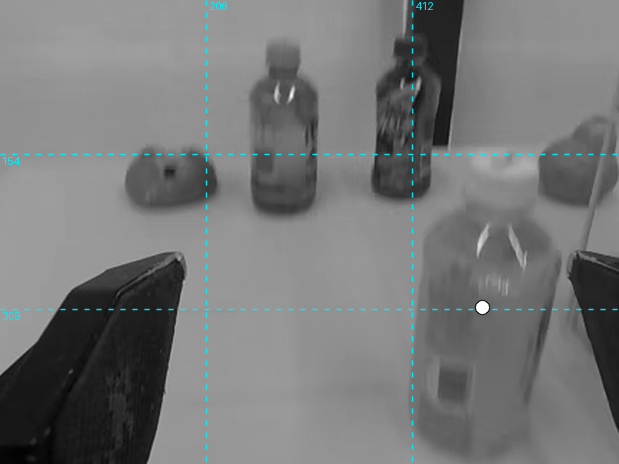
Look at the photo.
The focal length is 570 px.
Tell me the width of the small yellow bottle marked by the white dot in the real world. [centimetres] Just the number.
5.8
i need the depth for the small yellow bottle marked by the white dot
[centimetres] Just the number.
23.7
